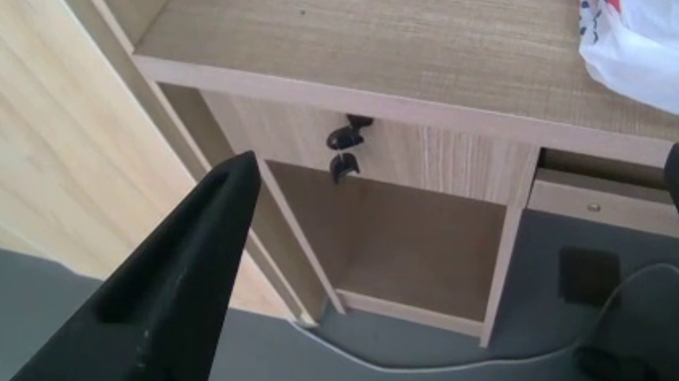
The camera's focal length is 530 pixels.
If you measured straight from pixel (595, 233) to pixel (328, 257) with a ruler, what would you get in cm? 58.4 cm.
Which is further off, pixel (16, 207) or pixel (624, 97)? Pixel (16, 207).
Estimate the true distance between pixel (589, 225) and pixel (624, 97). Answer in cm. 80.3 cm.
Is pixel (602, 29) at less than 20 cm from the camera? No.
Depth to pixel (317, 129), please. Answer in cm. 47.7 cm.
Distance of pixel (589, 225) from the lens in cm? 106.4 cm.
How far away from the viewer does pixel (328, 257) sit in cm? 87.8 cm.
